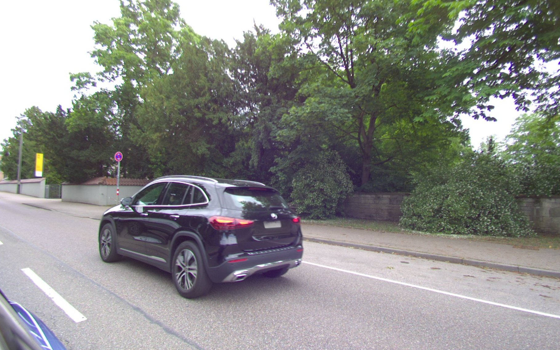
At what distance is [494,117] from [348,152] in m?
7.88

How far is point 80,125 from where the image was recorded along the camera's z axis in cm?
2119

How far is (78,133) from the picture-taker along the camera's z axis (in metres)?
22.1

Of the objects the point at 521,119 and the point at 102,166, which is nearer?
the point at 102,166

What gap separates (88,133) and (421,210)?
2281 cm

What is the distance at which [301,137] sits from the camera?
43.4ft

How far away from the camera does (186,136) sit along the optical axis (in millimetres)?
17220

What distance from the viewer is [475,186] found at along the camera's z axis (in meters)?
9.81

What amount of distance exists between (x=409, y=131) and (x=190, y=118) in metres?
12.7

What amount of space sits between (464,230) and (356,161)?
7.12 meters

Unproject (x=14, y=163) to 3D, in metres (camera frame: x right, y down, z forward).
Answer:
(-40.99, -1.80, 47.59)

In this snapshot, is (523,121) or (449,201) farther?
(523,121)

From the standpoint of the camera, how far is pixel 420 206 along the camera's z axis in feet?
36.0

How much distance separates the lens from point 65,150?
2262 cm

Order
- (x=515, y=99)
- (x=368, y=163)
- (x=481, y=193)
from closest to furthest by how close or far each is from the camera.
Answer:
(x=481, y=193) → (x=515, y=99) → (x=368, y=163)

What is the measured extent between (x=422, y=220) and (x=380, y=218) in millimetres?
3685

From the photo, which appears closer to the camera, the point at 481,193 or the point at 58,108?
the point at 481,193

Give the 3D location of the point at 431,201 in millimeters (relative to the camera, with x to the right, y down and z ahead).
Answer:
(5253, 875, 10616)

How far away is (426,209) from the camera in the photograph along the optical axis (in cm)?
1057

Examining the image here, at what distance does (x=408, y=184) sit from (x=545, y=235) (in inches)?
229

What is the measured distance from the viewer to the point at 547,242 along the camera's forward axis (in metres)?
8.79

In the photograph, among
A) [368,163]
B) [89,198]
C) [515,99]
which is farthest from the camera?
[89,198]

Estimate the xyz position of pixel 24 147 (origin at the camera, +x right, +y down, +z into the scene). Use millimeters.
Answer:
(-40764, -4339, 49053)
